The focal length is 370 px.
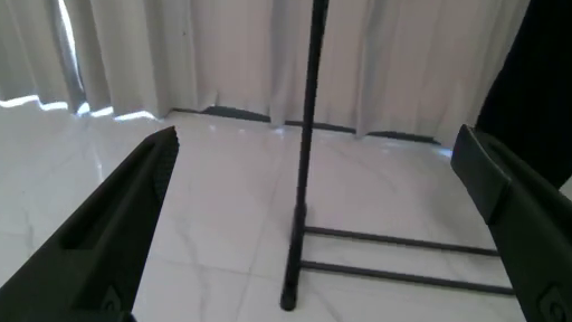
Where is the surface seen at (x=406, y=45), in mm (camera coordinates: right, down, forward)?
(523, -503, 1559)

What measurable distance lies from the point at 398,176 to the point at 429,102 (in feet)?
1.43

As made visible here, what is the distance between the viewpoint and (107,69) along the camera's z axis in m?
1.60

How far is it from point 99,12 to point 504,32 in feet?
5.42

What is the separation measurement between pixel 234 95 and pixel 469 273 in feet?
4.13

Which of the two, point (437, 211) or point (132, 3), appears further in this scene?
point (132, 3)

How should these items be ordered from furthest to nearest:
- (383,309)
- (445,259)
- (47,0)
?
1. (47,0)
2. (445,259)
3. (383,309)

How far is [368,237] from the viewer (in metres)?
1.14

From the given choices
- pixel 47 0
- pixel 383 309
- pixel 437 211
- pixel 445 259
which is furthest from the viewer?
pixel 47 0

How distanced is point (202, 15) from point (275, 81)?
0.43 metres

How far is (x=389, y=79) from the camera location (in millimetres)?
1649

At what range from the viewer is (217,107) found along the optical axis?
1.81 metres

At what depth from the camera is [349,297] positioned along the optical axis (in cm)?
95.9

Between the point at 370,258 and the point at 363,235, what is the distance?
82mm

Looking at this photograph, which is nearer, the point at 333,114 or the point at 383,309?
the point at 383,309

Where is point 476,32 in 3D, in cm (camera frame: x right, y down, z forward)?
(79.3, -53.2, 148.2)

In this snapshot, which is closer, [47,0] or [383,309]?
[383,309]

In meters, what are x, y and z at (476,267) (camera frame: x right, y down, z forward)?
(0.565, 0.316, 1.082)

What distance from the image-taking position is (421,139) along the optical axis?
5.672 feet

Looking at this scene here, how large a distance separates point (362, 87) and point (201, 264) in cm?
103.8

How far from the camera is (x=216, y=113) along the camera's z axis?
70.69 inches

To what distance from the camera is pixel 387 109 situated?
5.610 ft

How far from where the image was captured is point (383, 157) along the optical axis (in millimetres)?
1599
